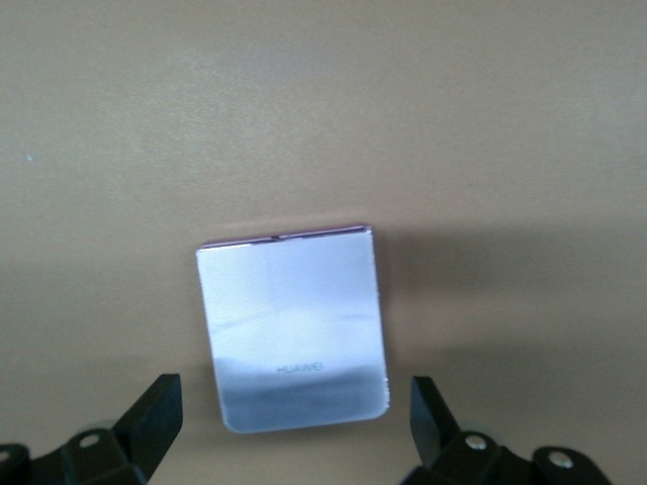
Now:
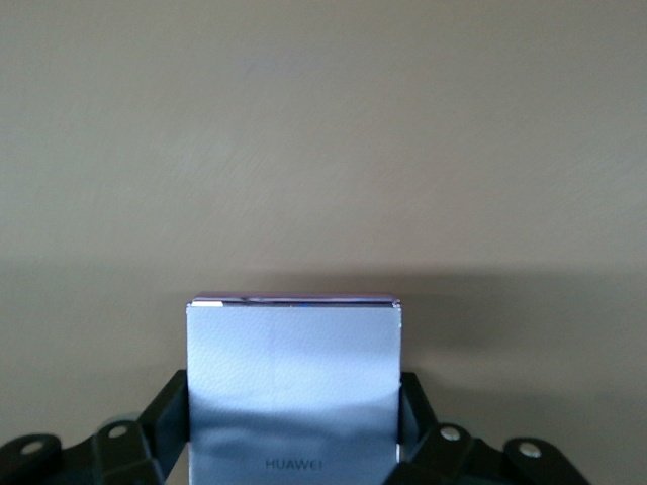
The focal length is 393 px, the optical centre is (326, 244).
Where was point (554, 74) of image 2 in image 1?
out of view
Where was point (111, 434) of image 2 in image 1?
on the gripper
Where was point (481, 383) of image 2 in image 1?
[499, 242]
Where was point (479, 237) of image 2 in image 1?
[489, 107]
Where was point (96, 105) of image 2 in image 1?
[113, 14]
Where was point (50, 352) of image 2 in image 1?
[101, 256]
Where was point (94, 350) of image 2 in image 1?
[142, 250]
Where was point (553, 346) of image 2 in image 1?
[561, 201]
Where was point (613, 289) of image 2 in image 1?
[613, 144]
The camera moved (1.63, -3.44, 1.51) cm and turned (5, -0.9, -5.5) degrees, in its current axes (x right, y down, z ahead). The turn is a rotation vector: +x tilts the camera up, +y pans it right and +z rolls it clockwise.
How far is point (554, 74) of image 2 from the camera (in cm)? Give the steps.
Match in image 1: out of view, so can't triangulate
Estimated depth ≈ 15.3 cm
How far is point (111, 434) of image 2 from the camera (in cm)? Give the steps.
Match in image 1: it moves with the camera, so can't triangulate
Estimated depth ≈ 10.7 cm
